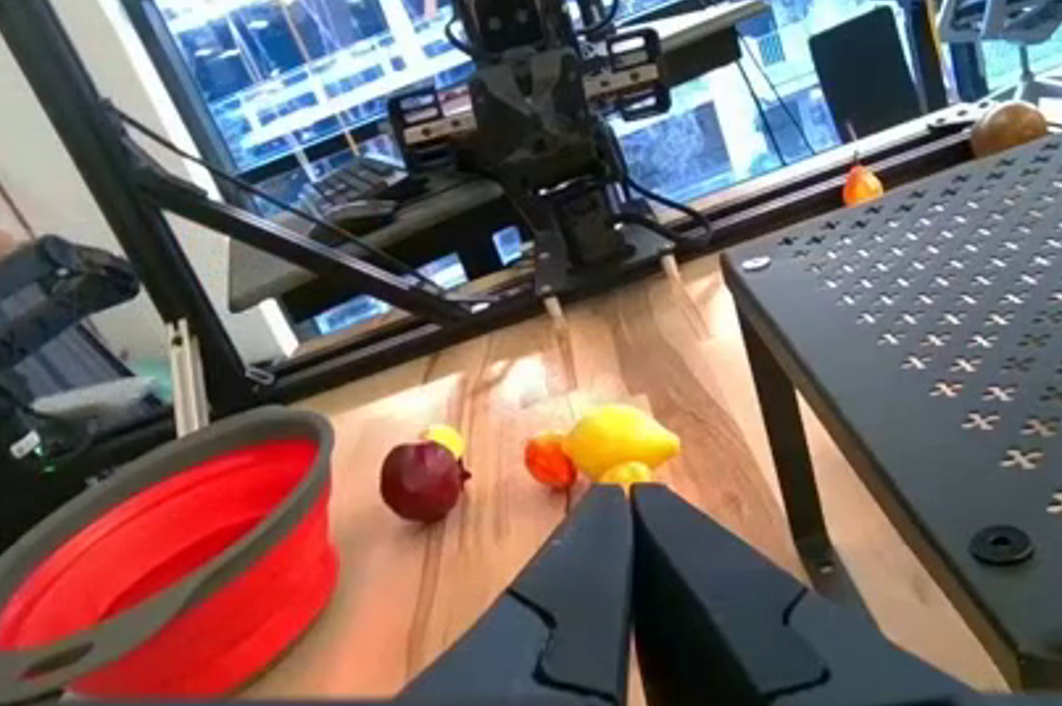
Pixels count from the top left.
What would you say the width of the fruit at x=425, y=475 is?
4.7 cm.

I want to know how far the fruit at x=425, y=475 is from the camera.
48.4 cm.

